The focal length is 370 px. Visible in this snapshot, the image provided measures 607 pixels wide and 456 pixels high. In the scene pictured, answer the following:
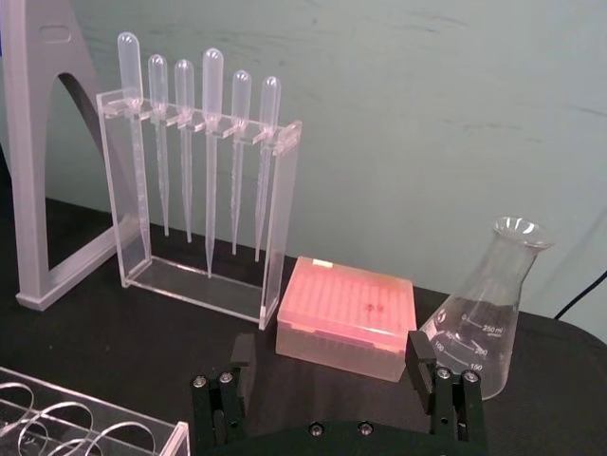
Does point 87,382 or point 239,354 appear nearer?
point 239,354

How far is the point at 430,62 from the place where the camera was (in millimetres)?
586

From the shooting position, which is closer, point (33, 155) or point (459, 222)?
point (33, 155)

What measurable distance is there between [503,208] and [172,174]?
2.118ft

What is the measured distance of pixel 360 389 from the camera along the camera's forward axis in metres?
0.31

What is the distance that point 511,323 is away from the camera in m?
0.29

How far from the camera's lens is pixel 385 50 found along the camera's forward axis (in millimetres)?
591

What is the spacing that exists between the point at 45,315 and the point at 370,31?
0.57 metres

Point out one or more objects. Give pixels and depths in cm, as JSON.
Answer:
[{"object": "conical flask", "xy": [488, 309], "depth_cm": 28.5}]

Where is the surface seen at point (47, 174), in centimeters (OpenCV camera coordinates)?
(-58.3, -12.4, 84.6)

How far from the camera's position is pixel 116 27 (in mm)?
649

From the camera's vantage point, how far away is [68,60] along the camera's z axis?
11.87 inches

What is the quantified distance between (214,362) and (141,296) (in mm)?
110

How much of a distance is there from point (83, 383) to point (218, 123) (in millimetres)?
223

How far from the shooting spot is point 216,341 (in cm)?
33.3

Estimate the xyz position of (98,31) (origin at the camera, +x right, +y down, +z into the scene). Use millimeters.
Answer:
(-364, -350, 658)

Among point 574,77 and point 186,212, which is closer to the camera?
point 186,212

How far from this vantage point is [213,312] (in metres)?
0.36
